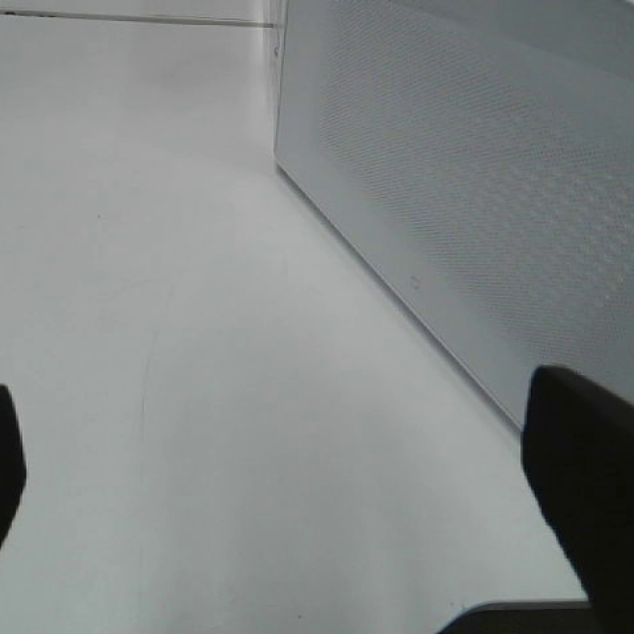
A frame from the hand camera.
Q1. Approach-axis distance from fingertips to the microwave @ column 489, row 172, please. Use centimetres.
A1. 23.3 cm

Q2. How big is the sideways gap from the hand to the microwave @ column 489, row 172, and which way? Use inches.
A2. 4.5 in to the right

